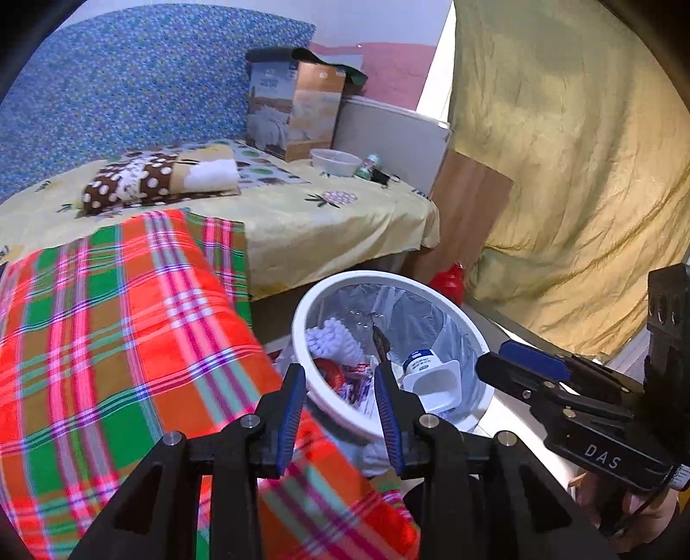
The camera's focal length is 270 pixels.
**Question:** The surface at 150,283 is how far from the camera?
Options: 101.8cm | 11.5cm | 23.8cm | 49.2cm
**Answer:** 23.8cm

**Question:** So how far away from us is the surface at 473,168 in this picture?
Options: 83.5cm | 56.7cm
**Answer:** 83.5cm

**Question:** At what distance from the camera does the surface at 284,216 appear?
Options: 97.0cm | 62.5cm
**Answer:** 62.5cm

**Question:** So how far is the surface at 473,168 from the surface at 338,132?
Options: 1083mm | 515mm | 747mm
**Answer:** 747mm

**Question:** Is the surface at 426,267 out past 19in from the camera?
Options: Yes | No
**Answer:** Yes

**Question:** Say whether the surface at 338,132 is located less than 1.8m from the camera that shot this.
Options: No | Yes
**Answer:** Yes

